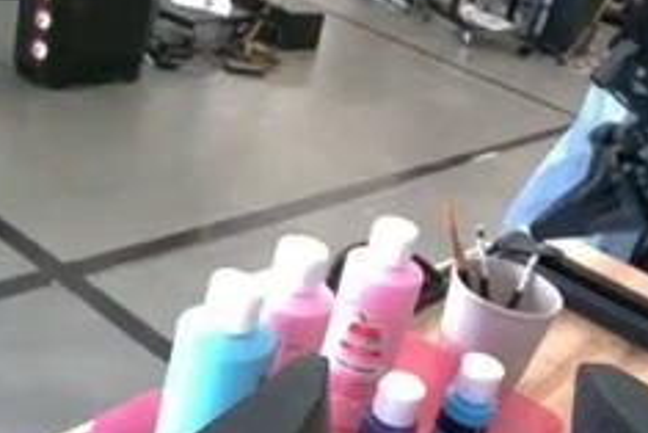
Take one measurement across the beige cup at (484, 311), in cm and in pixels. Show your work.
True size ≈ 7.4 cm
Edges: (448, 290), (539, 343)
Apparent size = √((539 - 448)² + (343 - 290)²) = 105 px
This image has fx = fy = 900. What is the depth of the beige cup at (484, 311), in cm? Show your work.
Distance = focal length × true size / apparent size = 900 × 7.4 / 105 = 63.4 cm
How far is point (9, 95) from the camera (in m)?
3.358
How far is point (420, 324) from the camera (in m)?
0.799
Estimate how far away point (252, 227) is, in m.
2.896
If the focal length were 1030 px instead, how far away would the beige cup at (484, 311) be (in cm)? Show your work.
Distance = focal length × true size / apparent size = 1030 × 7.4 / 105 = 72.6 cm
